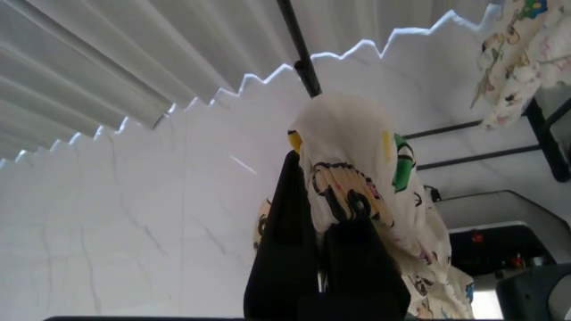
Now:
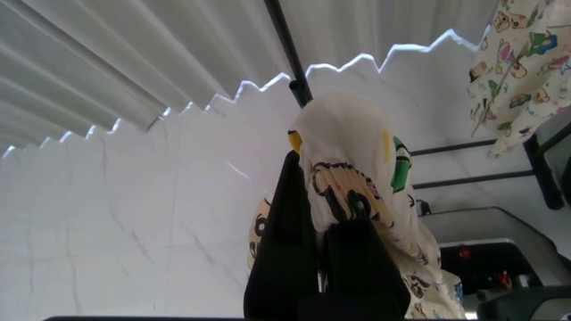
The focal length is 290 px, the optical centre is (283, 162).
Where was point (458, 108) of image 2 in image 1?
[461, 88]
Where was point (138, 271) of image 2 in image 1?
[153, 265]
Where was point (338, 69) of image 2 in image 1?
[340, 56]
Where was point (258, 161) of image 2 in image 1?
[265, 152]
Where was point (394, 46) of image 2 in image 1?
[395, 31]
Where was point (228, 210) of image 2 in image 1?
[238, 201]
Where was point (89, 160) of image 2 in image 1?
[99, 160]
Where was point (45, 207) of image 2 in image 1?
[59, 208]
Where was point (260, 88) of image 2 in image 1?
[262, 81]
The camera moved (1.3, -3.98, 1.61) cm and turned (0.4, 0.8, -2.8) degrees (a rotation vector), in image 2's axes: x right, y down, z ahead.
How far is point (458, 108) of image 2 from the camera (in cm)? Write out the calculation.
Same point in image 1: (461, 88)
Lens distortion: small
With the camera's turn undone = (461, 88) rotated by (-0.4, -0.8, 2.8) degrees = (458, 99)
Parallax in y = 99 - 108 = -9 px, too small to triangulate
Depth ≈ 116.5 cm
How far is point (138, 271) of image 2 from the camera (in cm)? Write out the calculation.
Same point in image 1: (153, 265)
Lens distortion: small
With the camera's turn undone = (153, 265) rotated by (-0.4, -0.8, 2.8) degrees = (143, 261)
Parallax in y = 261 - 271 = -10 px
Pixels from centre = 261 - 162 = 99 px
Depth = (focal length · move down - pixels from centre · move ahead) / parallax = (290 · (-3.98) - 99 · 1.61) / (-10) = (-1154.2 - 159.39) / (-10) = -1313.59 / (-10) = 131.4 cm
